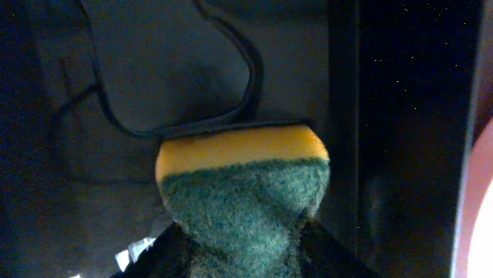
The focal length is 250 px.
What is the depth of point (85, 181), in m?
0.101
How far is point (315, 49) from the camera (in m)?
0.100
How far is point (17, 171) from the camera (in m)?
0.097
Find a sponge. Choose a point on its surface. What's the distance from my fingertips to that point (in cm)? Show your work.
Where the fingertips would meet: at (244, 228), depth ≈ 9.5 cm
Sponge: at (242, 178), depth ≈ 7.3 cm
Forward = object depth − fingertip depth = 7.3 − 9.5 = -2.2 cm
Right of the fingertips ≈ -0.1 cm
Down from the fingertips ≈ -2.2 cm
Distance = √(forward² + right² + down²) = √((-2.2)² + (-0.1)² + (-2.2)²) = 3.1 cm
